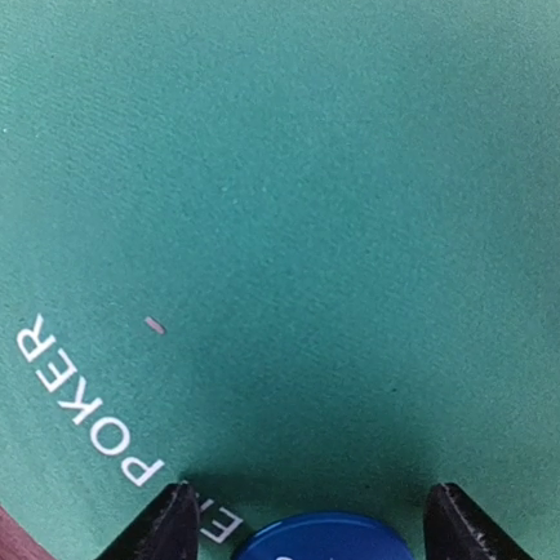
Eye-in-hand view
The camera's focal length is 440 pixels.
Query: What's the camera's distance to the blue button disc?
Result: ~0.091 meters.
